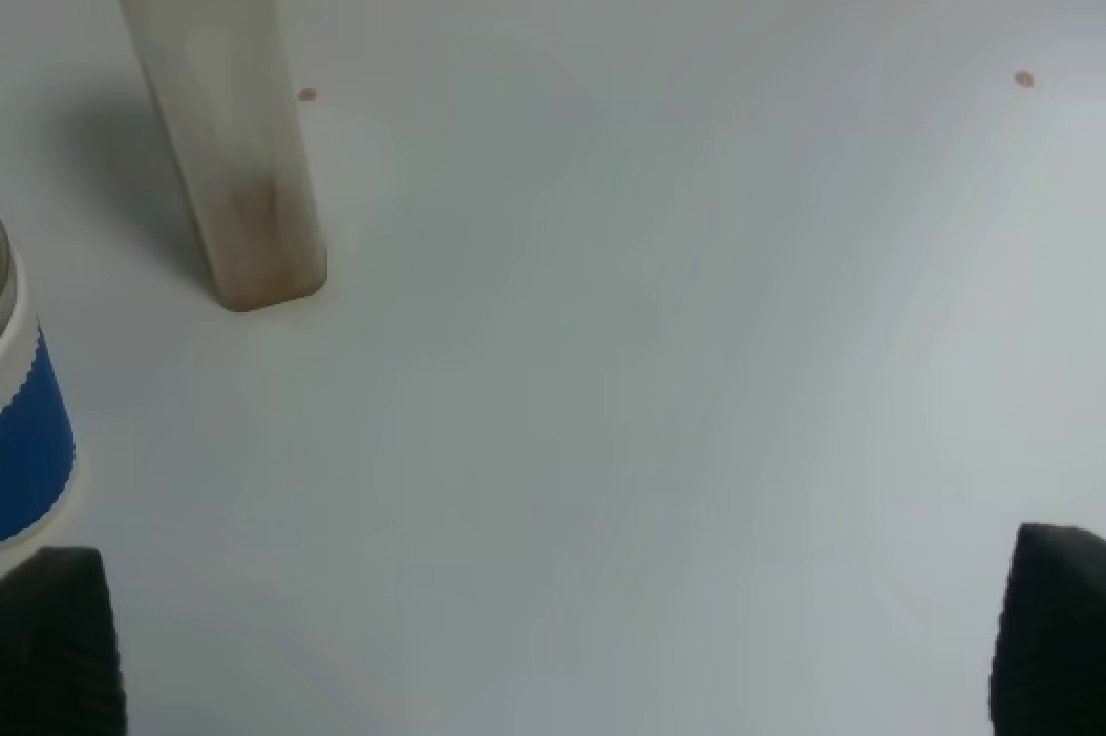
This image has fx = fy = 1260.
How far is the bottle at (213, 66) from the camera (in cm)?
36.5
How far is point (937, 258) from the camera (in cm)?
47.0
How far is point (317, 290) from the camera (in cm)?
45.2
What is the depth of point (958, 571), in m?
0.39
